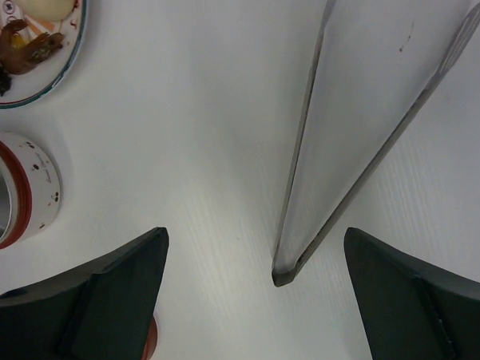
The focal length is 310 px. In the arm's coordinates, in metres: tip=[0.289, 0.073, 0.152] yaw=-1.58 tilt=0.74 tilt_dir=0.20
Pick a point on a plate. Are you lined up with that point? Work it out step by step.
Plate: pixel (29, 87)
Where the gripper would land if lowered vertically: (285, 193)
Offset right in the image: about -0.243 m
Offset up in the image: about 0.101 m
Image right, in the arm's axes = (cos(yaw), sin(yaw)) = (cos(-1.58), sin(-1.58)) = (-0.009, -1.000)
Image up, in the arm's axes = (-sin(yaw), cos(yaw)) = (1.000, -0.009)
Move = offset right * image right + offset up * image up = -0.243 * (-0.009, -1.000) + 0.101 * (1.000, -0.009) = (0.103, 0.242) m
Target = tip + move = (0.289, 0.073) + (0.103, 0.242) = (0.392, 0.315) m
Distance to move = sqrt(0.103^2 + 0.242^2) = 0.263 m
Lined up (within 0.02 m)? 0.263 >= 0.02, so no
